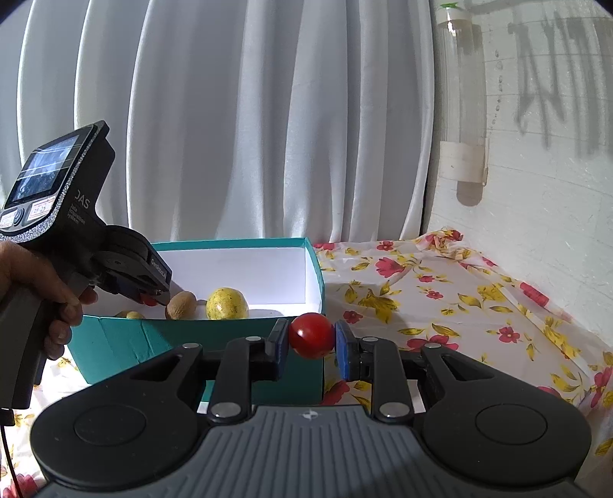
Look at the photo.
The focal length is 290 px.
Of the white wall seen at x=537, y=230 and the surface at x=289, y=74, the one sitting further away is the surface at x=289, y=74.
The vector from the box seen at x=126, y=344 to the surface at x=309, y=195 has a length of 19 inches.
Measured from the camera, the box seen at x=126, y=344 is 8 inches away.
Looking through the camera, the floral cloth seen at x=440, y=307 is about 17 inches away.
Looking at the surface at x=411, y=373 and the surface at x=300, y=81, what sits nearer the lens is the surface at x=411, y=373.
